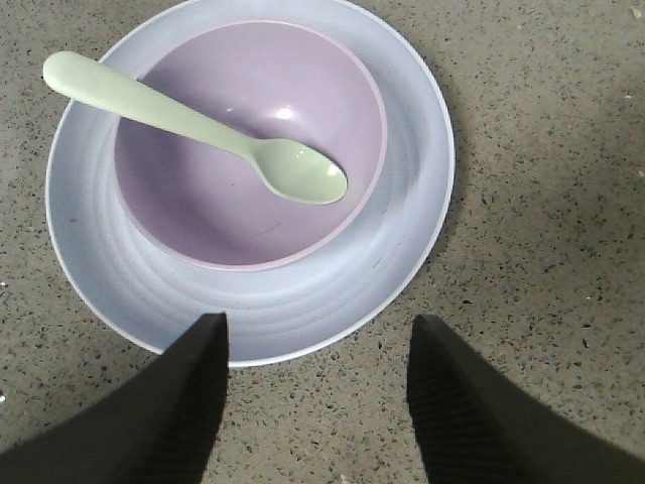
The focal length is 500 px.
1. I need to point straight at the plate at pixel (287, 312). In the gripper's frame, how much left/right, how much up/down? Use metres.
0.017 metres left, 0.056 metres down
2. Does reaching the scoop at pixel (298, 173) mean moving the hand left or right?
Left
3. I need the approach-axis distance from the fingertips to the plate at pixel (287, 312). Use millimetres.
112 millimetres
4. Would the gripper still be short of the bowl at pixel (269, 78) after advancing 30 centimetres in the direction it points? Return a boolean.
False
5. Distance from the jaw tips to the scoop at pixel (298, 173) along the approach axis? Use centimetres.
16.2 centimetres
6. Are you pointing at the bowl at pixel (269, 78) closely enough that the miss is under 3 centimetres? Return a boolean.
False
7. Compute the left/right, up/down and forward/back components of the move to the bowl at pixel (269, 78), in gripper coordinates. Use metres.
0.029 metres left, 0.048 metres up, 0.195 metres forward
